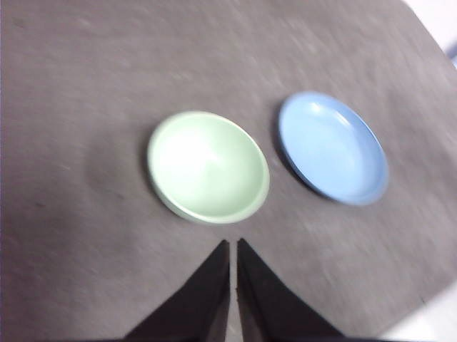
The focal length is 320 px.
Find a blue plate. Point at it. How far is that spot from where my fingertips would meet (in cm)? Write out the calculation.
Where the fingertips would meet: at (236, 249), depth ≈ 12.3 cm
Blue plate: at (333, 147), depth ≈ 53.3 cm
Forward = object depth − fingertip depth = 53.3 − 12.3 = 41.0 cm
Right of the fingertips ≈ 16.3 cm
Down from the fingertips ≈ -6.9 cm
Total distance = √(forward² + right² + down²) = √(41.0² + 16.3² + (-6.9)²) = 44.7 cm
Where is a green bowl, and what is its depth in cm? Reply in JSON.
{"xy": [208, 166], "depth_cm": 40.0}
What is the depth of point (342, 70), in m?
0.669
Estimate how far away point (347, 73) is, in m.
0.671
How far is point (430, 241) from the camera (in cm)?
53.1
